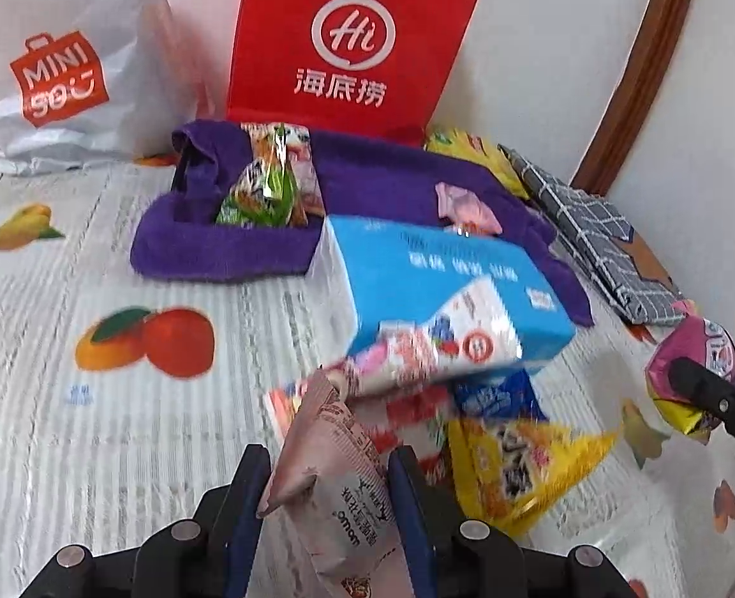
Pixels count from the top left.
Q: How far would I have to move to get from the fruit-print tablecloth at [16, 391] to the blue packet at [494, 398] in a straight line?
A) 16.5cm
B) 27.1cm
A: B)
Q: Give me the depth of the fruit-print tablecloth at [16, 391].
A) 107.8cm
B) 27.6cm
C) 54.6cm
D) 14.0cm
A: D)
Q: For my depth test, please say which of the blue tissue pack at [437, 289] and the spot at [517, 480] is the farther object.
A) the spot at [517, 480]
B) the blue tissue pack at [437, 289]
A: B)
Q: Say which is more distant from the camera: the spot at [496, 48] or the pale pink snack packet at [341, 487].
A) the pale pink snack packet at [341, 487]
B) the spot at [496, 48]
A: B)
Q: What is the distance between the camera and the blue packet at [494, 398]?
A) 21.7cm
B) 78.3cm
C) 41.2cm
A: A)
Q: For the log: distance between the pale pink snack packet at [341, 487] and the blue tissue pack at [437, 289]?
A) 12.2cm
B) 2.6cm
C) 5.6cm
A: A)
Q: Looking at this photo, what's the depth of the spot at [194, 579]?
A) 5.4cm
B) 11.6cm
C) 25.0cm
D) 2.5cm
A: A)
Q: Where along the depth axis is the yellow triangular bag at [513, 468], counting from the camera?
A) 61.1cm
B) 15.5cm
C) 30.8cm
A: B)
